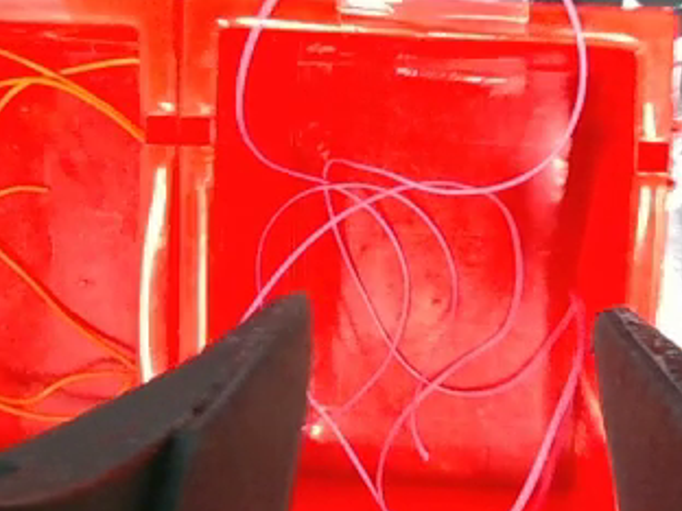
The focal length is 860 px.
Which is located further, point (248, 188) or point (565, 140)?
point (565, 140)

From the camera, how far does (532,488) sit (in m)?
0.283

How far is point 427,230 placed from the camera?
11.18 inches

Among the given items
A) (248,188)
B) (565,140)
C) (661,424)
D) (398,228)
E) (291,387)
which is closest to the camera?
(661,424)

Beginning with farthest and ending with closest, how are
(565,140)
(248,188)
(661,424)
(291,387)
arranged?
(565,140)
(248,188)
(291,387)
(661,424)

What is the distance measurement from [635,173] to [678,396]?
0.359 feet

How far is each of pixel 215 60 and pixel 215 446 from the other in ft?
0.450

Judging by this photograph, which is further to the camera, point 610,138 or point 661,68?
point 610,138

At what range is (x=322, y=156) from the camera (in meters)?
0.284

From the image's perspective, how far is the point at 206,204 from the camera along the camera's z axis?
0.217m

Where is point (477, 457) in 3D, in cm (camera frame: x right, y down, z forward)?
(4.7, 6.9, 29.2)

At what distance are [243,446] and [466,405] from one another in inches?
7.70

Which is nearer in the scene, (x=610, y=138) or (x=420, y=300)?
(x=610, y=138)

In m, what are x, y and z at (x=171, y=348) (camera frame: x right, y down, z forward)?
(-0.042, 0.023, 0.224)

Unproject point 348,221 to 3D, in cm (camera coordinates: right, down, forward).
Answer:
(0.3, -1.1, 28.7)

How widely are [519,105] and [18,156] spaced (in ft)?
0.557

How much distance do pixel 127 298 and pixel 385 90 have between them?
11.4cm

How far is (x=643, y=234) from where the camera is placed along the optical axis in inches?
7.81

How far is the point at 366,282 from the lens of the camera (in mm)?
290

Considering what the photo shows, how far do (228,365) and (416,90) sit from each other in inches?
7.24

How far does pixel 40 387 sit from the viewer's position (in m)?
0.315

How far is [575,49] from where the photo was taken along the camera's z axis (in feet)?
0.648

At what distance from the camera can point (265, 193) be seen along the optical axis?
25.4 centimetres
